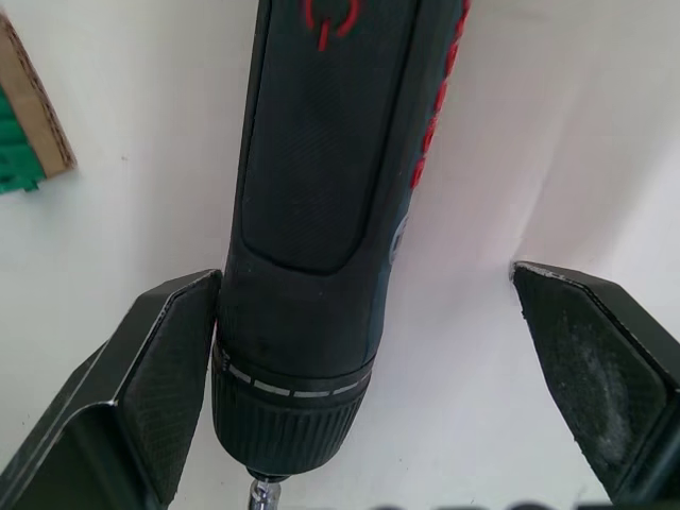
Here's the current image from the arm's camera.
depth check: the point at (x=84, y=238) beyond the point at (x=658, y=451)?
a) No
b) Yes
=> b
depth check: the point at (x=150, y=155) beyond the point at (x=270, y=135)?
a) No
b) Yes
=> b
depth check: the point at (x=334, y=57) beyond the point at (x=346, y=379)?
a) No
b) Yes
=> a
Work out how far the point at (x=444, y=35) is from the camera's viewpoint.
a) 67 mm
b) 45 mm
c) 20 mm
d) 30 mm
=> a
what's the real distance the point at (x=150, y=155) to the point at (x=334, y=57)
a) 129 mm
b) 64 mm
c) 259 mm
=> b
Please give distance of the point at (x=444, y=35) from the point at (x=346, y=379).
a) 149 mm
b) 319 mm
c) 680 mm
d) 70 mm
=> d
